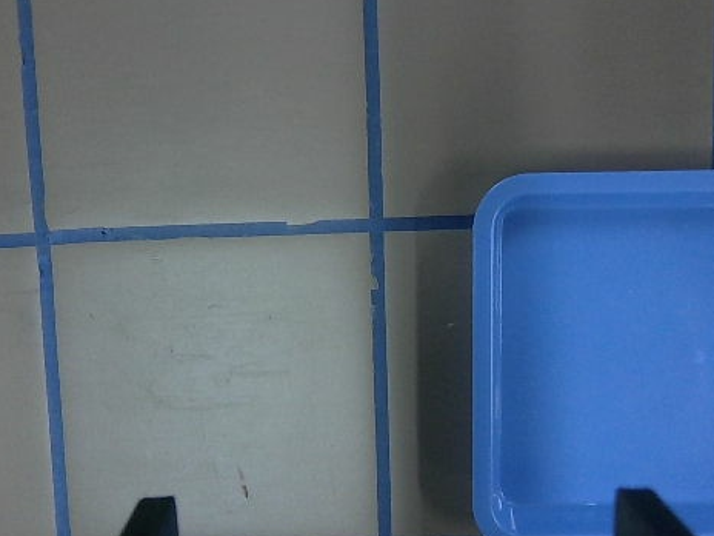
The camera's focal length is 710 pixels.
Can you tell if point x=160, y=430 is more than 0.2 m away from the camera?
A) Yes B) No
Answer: A)
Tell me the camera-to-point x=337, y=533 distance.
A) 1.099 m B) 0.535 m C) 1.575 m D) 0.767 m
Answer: B)
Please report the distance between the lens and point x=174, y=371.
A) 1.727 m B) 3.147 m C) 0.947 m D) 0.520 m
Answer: D)
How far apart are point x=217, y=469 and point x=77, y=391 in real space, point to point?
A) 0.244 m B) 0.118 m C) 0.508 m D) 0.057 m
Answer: B)
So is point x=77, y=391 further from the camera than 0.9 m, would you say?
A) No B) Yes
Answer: A)
